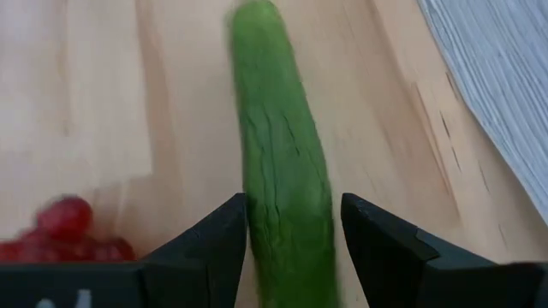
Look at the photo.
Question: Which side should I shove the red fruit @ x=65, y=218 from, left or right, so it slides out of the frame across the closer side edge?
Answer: Right.

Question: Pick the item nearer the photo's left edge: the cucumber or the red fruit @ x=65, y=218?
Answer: The red fruit.

